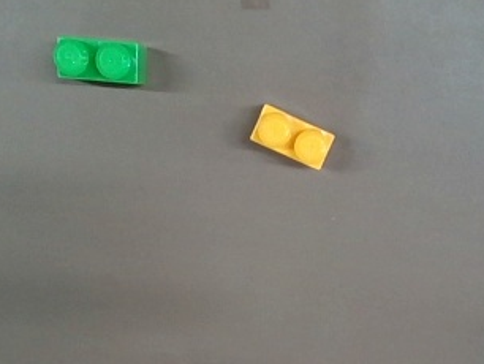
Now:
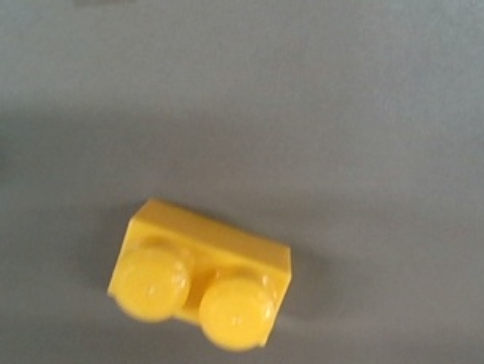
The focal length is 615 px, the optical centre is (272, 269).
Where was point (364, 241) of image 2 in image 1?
[367, 131]
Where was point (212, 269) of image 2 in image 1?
[299, 130]
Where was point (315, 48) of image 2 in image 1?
[350, 35]
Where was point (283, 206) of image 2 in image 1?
[329, 111]
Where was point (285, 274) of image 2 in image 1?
[331, 135]
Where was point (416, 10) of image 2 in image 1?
[397, 20]
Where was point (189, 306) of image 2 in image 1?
[286, 147]
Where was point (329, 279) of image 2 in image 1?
[349, 150]
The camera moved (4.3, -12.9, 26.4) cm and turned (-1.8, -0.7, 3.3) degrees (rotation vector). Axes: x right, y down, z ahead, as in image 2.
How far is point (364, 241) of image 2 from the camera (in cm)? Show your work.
Same point in image 1: (367, 131)
Lens distortion: small
Without the rotation = (367, 131) rotated by (1.8, 0.7, -3.3) degrees = (367, 105)
Disparity in y = 105 − 241 = -136 px
Pixels from centre = 105 − 269 = -164 px
Depth = (focal length × move down − pixels from centre × move ahead) / disparity = (615 × (-12.9) − (-164) × 26.4) / (-136) = (-7933.5 − (-4329.6)) / (-136) = -3603.9 / (-136) = 26.5 cm
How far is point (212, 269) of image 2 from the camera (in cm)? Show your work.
Same point in image 1: (299, 130)
Lens distortion: small
Without the rotation = (299, 130) rotated by (1.8, 0.7, -3.3) degrees = (298, 108)
Disparity in y = 108 − 269 = -161 px
Pixels from centre = 108 − 269 = -161 px
Depth = (focal length × move down − pixels from centre × move ahead) / disparity = (615 × (-12.9) − (-161) × 26.4) / (-161) = (-7933.5 − (-4250.4)) / (-161) = -3683.1 / (-161) = 22.9 cm
